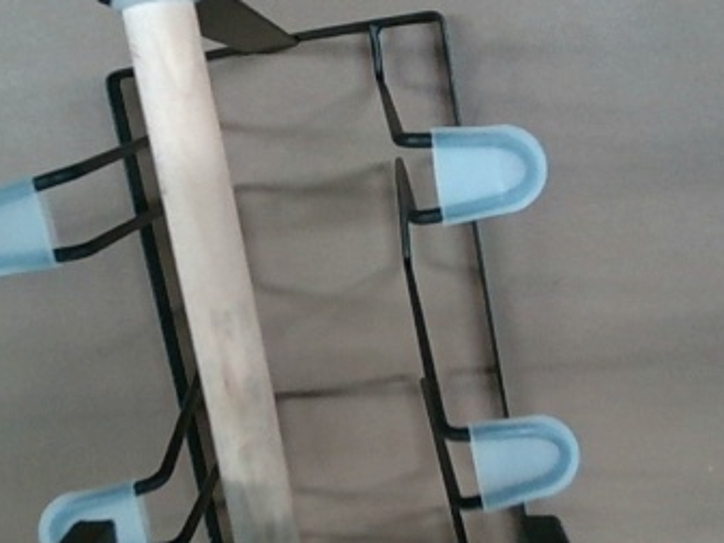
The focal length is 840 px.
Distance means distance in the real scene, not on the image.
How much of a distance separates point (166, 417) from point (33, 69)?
5.94 inches

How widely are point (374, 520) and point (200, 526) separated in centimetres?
7.5

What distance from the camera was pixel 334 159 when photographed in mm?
328

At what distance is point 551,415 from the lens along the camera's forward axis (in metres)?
0.346

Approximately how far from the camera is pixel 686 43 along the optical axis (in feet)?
1.028

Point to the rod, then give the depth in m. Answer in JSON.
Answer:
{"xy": [226, 331], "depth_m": 0.159}

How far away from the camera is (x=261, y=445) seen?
0.538ft

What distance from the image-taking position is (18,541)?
14.41 inches

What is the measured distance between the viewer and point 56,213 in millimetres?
336

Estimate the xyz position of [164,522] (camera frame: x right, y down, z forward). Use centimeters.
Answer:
(-8.5, 10.7, 36.2)

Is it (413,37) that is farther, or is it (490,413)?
(490,413)

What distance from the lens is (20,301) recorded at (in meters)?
0.344

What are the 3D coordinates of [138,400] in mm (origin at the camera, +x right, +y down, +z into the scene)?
(-93, 54, 351)

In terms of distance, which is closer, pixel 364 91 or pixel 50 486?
pixel 364 91

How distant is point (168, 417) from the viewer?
352 millimetres

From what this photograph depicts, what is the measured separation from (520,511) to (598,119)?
165 millimetres

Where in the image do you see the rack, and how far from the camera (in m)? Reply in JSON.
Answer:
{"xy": [411, 271], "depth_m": 0.335}

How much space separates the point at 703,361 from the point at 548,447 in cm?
17.6
